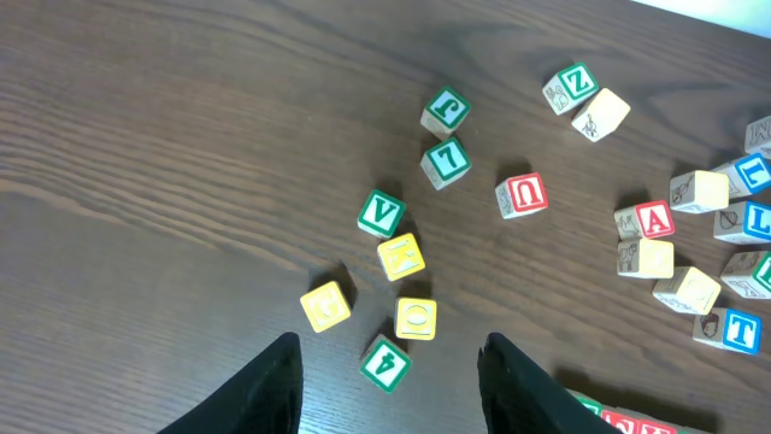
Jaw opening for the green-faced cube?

about 0.034 m

